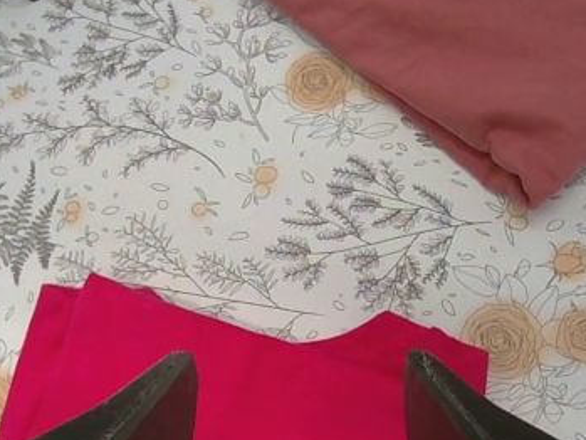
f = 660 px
1. Estimate the depth separation of the spot at pixel [17, 138] relative to the spot at pixel [462, 89]. Answer in m.
0.071
2. What's the distance to the spot at pixel [156, 68] from the camera position? Answer in m.
0.419
3. Give me the depth of the spot at pixel [346, 17]. Answer in m.
0.381
4. The spot at pixel [99, 44] is how far from the camera? Answer in m.
0.433
